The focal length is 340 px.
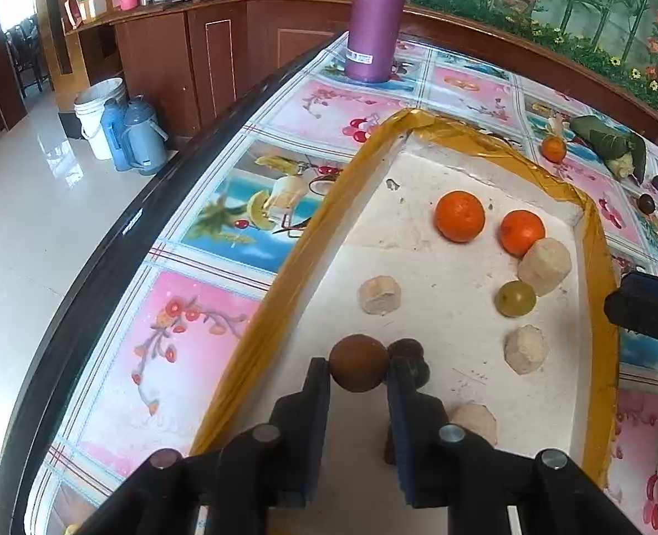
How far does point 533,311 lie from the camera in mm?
200

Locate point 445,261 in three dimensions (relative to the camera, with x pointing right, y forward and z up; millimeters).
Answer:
(78, 220, 4)

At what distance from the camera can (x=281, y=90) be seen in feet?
1.11

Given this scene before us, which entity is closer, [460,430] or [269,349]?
[460,430]

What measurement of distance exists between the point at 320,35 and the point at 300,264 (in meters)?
1.27

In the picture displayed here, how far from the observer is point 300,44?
44.15 inches

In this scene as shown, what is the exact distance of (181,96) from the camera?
1245 millimetres

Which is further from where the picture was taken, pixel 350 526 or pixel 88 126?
pixel 88 126

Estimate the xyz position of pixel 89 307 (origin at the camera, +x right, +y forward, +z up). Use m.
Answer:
(-0.157, 0.182, -0.024)

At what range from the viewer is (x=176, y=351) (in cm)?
17.4

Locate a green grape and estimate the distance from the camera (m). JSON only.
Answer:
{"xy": [516, 297], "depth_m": 0.184}

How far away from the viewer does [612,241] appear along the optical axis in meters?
0.25

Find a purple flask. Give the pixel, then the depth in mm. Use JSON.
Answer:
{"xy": [379, 3], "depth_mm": 309}

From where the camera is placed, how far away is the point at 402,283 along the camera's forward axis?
0.21 m

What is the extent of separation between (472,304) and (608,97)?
1.34 meters

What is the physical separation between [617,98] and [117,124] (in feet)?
6.82

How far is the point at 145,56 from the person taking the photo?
110.6 cm

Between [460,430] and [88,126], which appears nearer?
[460,430]

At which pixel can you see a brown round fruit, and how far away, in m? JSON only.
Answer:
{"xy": [358, 362], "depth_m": 0.113}

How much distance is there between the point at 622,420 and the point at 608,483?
0.05 meters
